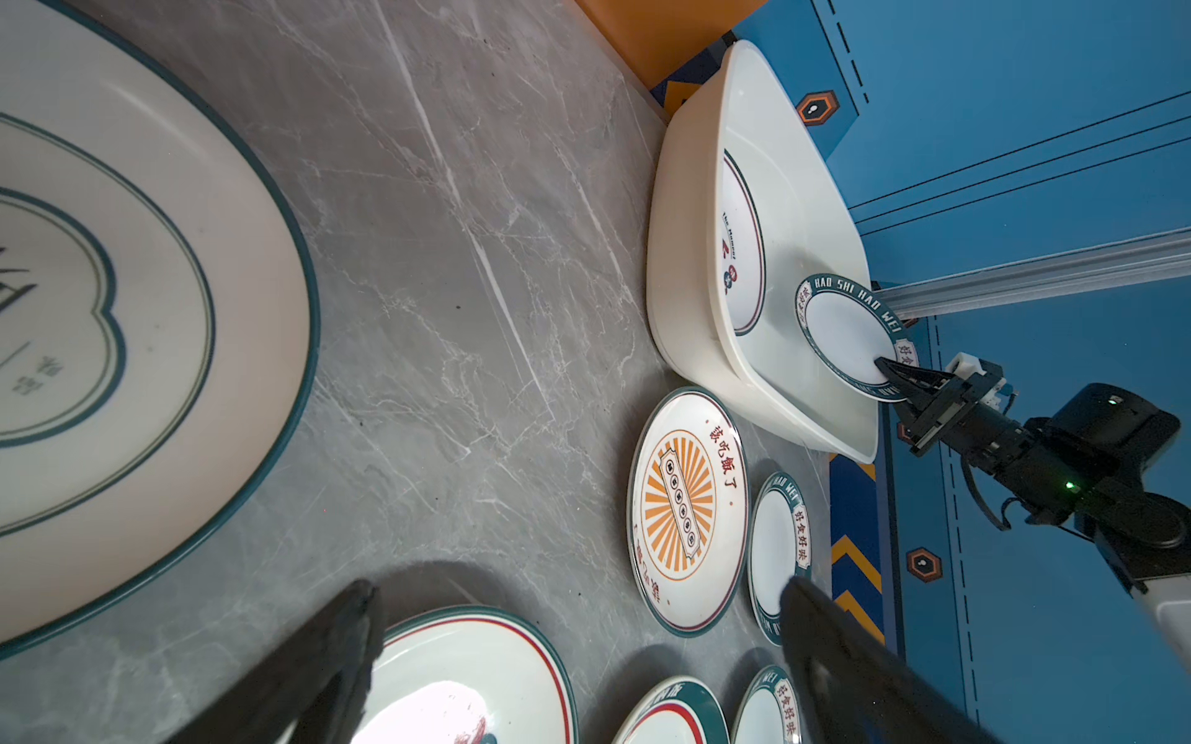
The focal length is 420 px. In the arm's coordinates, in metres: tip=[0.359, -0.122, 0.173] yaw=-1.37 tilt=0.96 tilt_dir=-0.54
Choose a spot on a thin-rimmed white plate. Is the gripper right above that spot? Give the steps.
Thin-rimmed white plate: pixel (688, 484)
Spot straight below the gripper: (351, 521)
Offset right in the image ≈ 0.295 m
Offset up in the image ≈ 0.000 m
Image right, in the arm's axes = (cos(yaw), sin(yaw)) = (cos(-1.37), sin(-1.37)) = (0.199, -0.980)
Image up, in the arm's axes = (-sin(yaw), cos(yaw)) = (0.980, 0.199)
Move = offset right × image right + offset up × image up = 0.295 × (0.199, -0.980) + 0.000 × (0.980, 0.199) = (0.059, -0.289) m
Target = tip + move = (0.359, -0.122) + (0.059, -0.289) = (0.418, -0.411) m
Distance to move = √(0.059² + (-0.289)²) = 0.295 m
Lined up (within 0.02 m)? 0.295 ≥ 0.02, so no
